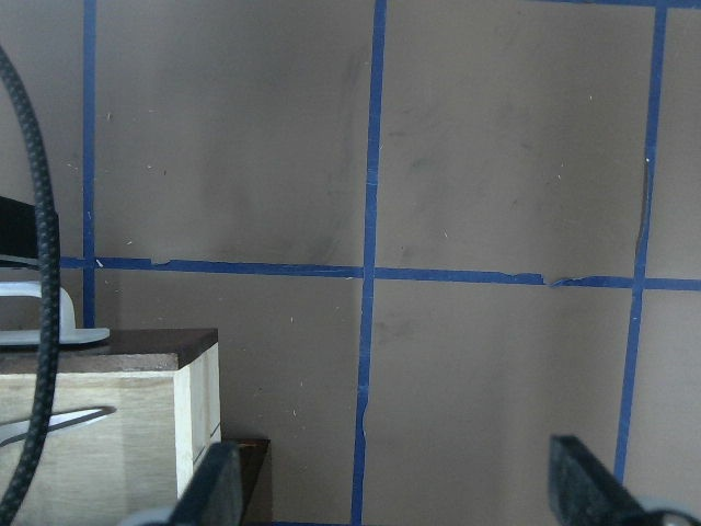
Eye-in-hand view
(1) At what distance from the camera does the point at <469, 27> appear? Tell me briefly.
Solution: Relative to the camera, the point at <469, 27> sits at a depth of 16.7 in.
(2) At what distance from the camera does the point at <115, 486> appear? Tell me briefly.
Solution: Relative to the camera, the point at <115, 486> sits at a depth of 13.1 in.
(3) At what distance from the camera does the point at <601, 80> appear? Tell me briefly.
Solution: Relative to the camera, the point at <601, 80> sits at a depth of 16.9 in.
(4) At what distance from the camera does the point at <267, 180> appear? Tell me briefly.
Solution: Relative to the camera, the point at <267, 180> sits at a depth of 17.1 in.
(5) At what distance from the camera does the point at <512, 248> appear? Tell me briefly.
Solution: Relative to the camera, the point at <512, 248> sits at a depth of 17.4 in.
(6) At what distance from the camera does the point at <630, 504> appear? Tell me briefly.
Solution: Relative to the camera, the point at <630, 504> sits at a depth of 4.3 in.
